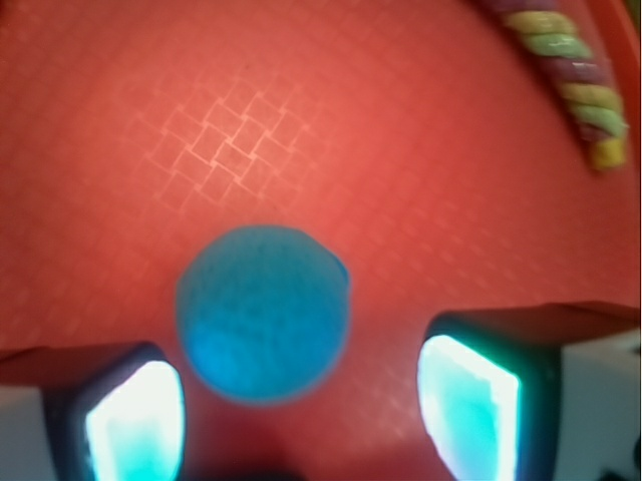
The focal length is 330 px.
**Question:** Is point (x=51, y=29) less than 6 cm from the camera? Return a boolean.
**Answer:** false

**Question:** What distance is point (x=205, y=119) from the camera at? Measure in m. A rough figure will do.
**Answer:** Its depth is about 0.09 m.

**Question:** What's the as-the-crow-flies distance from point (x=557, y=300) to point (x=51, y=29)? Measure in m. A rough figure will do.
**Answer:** About 0.19 m.

